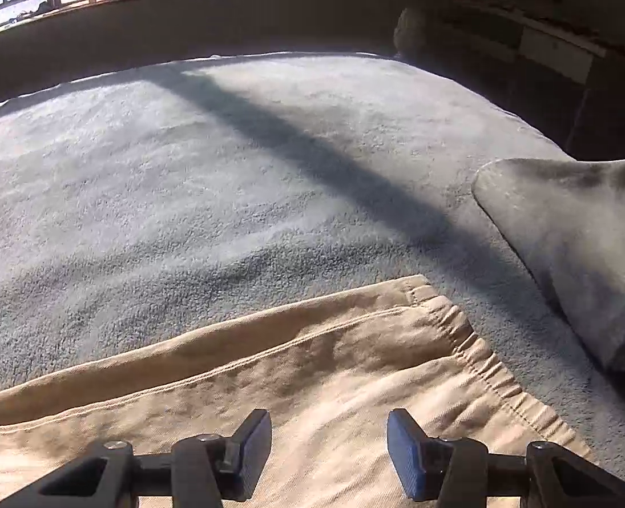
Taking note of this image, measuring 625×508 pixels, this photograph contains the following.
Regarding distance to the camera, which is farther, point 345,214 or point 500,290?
point 345,214

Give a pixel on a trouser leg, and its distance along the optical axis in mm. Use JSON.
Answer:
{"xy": [334, 371], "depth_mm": 222}

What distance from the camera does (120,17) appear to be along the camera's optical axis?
120.9 centimetres

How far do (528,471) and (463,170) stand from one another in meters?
0.403

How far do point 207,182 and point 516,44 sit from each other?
1.167 m

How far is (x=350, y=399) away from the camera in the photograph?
0.208 metres

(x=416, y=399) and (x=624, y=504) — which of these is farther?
(x=416, y=399)

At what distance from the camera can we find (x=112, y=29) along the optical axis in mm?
1222

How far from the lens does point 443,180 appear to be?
1.335ft

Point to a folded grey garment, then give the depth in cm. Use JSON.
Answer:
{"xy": [613, 257], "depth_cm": 25.8}

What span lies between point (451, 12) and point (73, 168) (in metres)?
1.439

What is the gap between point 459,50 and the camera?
4.388ft

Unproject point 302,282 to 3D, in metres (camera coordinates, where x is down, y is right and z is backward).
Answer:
(0.019, -0.007, -0.277)

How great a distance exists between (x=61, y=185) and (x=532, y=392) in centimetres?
45.3

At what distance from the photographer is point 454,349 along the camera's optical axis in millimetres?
233

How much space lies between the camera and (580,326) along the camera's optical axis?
24.3 cm

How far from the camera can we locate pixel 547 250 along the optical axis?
28.2cm

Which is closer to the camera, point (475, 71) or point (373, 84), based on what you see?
point (373, 84)

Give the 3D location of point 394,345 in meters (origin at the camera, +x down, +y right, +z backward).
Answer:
(0.051, 0.046, -0.232)

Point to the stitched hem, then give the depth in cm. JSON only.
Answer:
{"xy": [482, 354], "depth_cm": 22.9}
